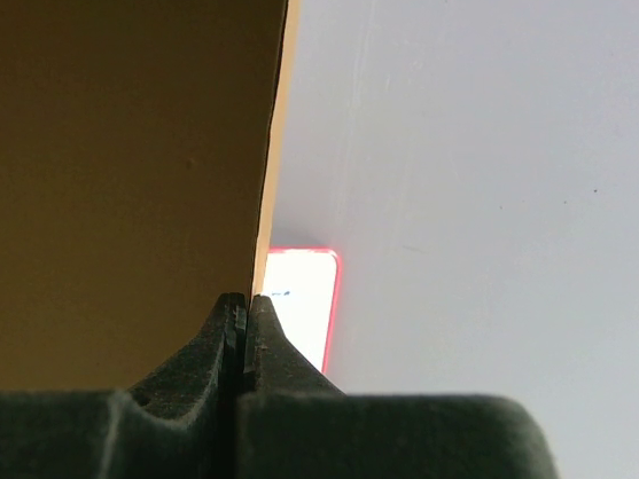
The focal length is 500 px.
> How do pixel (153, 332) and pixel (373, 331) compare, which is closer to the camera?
pixel (153, 332)
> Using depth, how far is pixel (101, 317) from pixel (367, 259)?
approximately 15.7 inches
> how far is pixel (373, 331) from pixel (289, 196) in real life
approximately 7.2 inches
